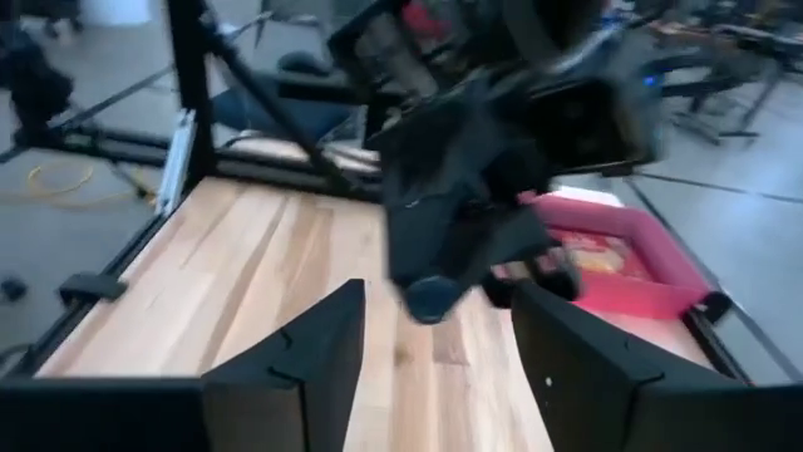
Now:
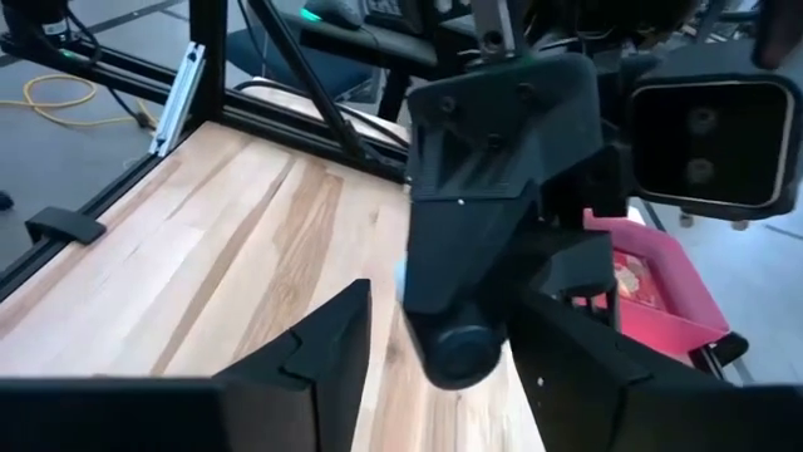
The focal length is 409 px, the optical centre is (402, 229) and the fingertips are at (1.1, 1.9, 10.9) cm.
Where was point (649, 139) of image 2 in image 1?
[546, 131]
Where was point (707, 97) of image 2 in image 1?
[570, 94]
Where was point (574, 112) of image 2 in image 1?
[473, 130]
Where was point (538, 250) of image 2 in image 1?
[480, 229]
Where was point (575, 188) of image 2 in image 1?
[503, 180]
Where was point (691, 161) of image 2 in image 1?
[578, 137]
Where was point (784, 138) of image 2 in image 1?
[616, 110]
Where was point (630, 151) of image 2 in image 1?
[534, 143]
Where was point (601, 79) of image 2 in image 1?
[495, 101]
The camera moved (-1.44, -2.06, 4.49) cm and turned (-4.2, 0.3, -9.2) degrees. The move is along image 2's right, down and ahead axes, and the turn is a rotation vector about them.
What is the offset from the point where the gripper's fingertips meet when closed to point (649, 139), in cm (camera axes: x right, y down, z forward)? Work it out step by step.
Same point in image 1: (546, 131)
Lens distortion: small
With the camera's turn undone = (546, 131) rotated by (4.2, -0.3, 9.2) degrees = (563, 124)
Parallax in x = 563 − 649 = -86 px
Pixels from centre = 563 − 402 = 161 px
Depth = (focal length × move right − pixels from centre × move ahead) / parallax = (409 × (-1.44) − 161 × 4.49) / (-86) = (-588.96 − 722.89) / (-86) = -1311.85 / (-86) = 15.3 cm
Right of the camera = (x − centre x) × depth / focal length = (649 − 402) × 15.3 / 409 = 9.2 cm
Down from the camera = (y − centre y) × depth / focal length = (139 − 229) × 15.3 / 409 = -3.4 cm
Offset = (right, down, depth) − fingertips = (9.2, -3.4, 15.3) − (1.1, 1.9, 10.9) = (8.1, -5.3, 4.4) cm
Would closing now pinch that exact spot? no
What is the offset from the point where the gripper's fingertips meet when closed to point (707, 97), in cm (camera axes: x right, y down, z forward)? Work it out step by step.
Same point in image 1: (570, 94)
Lens distortion: small
With the camera's turn undone = (570, 94) rotated by (4.2, -0.3, 9.2) degrees = (594, 90)
Parallax in x = 594 − 707 = -113 px
Pixels from centre = 594 − 402 = 192 px
Depth = (focal length × move right − pixels from centre × move ahead) / parallax = (409 × (-1.44) − 192 × 4.49) / (-113) = (-588.96 − 862.08) / (-113) = -1451.04 / (-113) = 12.8 cm
Right of the camera ≈ 9.7 cm
Down from the camera ≈ -4.2 cm
Offset = (right, down, depth) − fingertips = (9.7, -4.2, 12.8) − (1.1, 1.9, 10.9) = (8.6, -6.1, 1.9) cm
Would closing now pinch that exact spot? no
